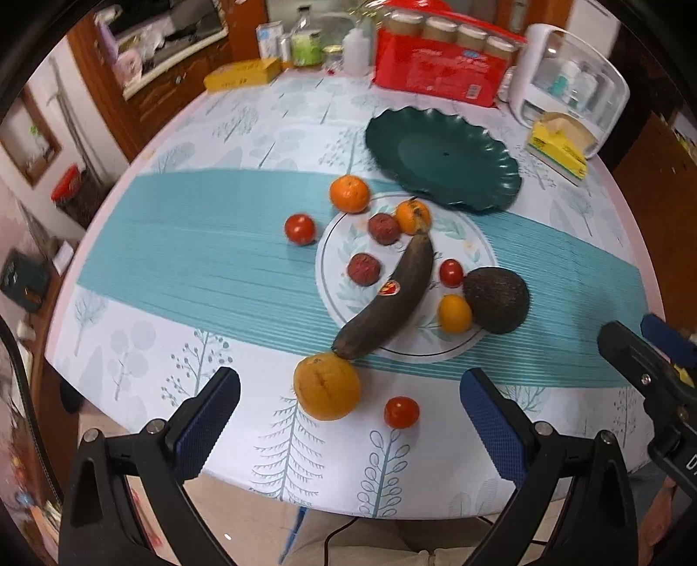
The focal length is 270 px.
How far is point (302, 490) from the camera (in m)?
0.182
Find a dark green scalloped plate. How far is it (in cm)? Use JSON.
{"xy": [446, 160], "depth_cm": 33.0}
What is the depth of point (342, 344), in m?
0.193
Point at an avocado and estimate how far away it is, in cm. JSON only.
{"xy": [497, 295], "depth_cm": 20.3}
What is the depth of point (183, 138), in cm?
37.9
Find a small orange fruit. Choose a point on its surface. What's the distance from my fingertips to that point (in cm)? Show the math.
Where the fingertips would meet: at (346, 364), depth ≈ 13.1 cm
Small orange fruit: at (349, 193), depth ≈ 26.6 cm
Ahead = object depth - fingertip depth = 26.6 - 13.1 = 13.5 cm
Right of the fingertips ≈ 0.3 cm
Down from the fingertips ≈ -14.1 cm
Total distance = sqrt(ahead^2 + right^2 + down^2) = sqrt(13.5^2 + 0.3^2 + (-14.1)^2) = 19.5 cm
